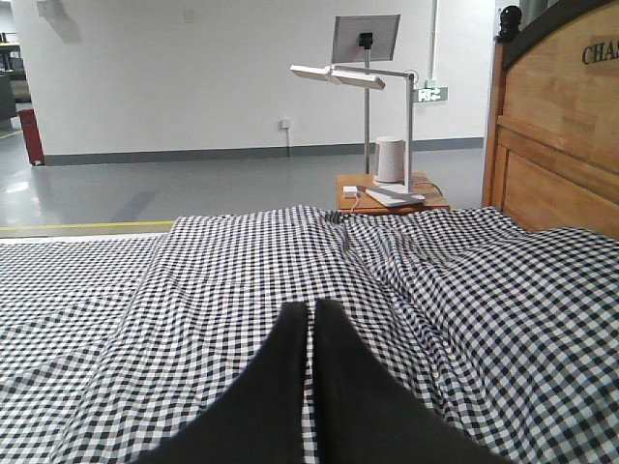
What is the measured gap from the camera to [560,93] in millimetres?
1114

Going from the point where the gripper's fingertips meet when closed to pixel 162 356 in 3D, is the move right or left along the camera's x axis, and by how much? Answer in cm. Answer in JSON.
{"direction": "left", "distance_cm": 24.5}

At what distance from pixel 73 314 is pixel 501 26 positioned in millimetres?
1358

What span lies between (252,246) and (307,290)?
283 millimetres

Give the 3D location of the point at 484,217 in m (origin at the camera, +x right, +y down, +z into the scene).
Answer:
(0.511, -0.003, 1.419)

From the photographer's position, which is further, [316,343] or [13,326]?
[13,326]

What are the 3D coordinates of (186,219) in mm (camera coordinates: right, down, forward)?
(-379, 3, 1456)

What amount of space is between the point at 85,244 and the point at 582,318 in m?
1.358

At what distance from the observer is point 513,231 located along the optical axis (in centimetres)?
130.0

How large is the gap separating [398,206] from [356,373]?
5.399ft

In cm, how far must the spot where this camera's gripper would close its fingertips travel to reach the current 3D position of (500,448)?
62.6

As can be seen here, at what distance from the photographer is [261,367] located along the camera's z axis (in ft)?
0.278

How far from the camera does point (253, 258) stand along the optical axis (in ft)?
3.696

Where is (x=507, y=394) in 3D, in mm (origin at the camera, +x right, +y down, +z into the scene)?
(274, 246, 675)

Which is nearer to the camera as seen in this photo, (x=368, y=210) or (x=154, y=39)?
(x=368, y=210)

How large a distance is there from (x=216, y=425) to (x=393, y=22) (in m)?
2.313

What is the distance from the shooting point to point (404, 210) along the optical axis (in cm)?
169.8

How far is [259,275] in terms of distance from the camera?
1.043 metres

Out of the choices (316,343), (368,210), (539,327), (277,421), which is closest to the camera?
(277,421)

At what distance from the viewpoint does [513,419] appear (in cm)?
64.7

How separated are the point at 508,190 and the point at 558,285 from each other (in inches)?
29.18

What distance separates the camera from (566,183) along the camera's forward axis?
1.106 meters

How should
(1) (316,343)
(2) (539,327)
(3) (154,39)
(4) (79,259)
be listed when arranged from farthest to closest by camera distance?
1. (3) (154,39)
2. (4) (79,259)
3. (2) (539,327)
4. (1) (316,343)

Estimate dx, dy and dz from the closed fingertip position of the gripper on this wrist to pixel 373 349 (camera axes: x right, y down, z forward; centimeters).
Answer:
(10.2, 18.2, 65.8)

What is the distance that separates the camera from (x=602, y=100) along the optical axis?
957mm

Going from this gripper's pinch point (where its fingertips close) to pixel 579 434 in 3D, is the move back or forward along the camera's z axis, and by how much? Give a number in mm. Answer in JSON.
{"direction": "forward", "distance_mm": 438}

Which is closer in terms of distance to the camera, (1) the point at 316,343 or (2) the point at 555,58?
(1) the point at 316,343
